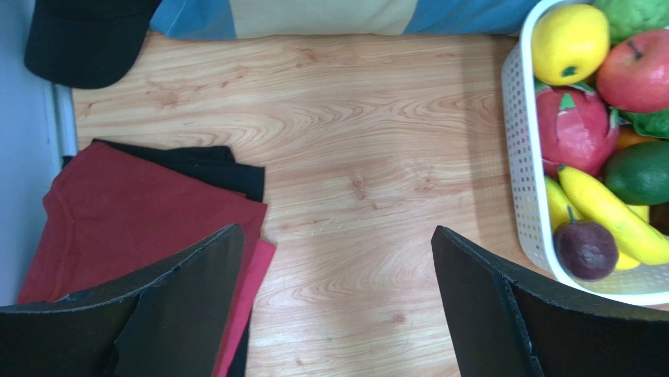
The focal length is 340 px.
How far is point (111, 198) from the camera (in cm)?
35.6
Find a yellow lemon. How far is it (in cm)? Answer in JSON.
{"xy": [570, 33], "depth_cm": 34.3}
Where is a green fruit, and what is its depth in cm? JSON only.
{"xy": [637, 166], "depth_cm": 34.1}
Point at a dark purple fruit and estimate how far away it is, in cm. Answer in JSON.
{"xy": [586, 250], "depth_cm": 32.9}
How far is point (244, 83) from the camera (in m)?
0.423
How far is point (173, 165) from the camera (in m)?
0.385
